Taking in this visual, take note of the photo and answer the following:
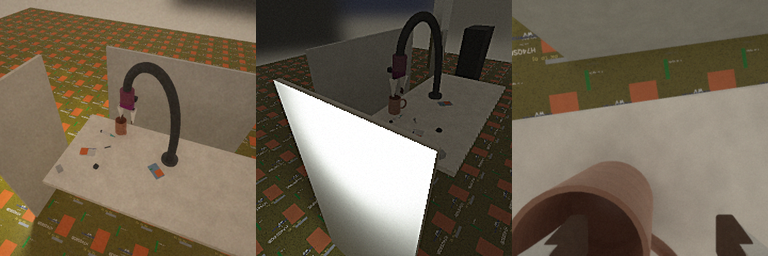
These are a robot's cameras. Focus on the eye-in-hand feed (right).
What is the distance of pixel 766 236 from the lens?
0.205 m

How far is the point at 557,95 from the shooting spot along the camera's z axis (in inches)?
39.21

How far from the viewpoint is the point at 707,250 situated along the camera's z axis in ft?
0.685

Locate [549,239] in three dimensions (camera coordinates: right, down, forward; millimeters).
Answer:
(-33, 42, 99)

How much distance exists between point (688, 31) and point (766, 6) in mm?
239

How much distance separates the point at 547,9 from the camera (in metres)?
0.600

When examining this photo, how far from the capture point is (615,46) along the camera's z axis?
89.1 centimetres

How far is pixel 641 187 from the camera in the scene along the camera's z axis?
172 millimetres

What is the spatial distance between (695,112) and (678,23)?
0.628 meters

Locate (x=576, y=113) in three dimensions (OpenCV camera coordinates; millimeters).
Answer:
(-52, -12, 217)

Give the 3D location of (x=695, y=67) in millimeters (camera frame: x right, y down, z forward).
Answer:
(215, -234, 959)

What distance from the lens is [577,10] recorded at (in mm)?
616

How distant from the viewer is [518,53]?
1.008 meters

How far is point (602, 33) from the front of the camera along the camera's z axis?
0.770 metres

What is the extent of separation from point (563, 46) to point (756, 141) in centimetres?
76.6
